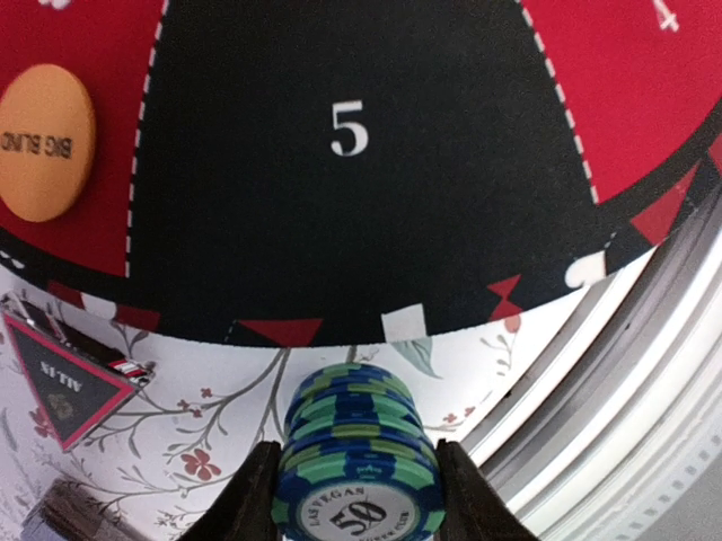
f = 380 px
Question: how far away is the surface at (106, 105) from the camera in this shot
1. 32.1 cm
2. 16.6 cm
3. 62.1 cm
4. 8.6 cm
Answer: 4. 8.6 cm

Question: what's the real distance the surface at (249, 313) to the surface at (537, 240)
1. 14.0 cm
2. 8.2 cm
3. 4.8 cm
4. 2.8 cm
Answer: 2. 8.2 cm

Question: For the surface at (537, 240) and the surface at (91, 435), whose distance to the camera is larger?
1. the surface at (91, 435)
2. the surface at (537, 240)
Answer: 1. the surface at (91, 435)

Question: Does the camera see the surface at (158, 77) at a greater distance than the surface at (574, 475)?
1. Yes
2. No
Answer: 2. No

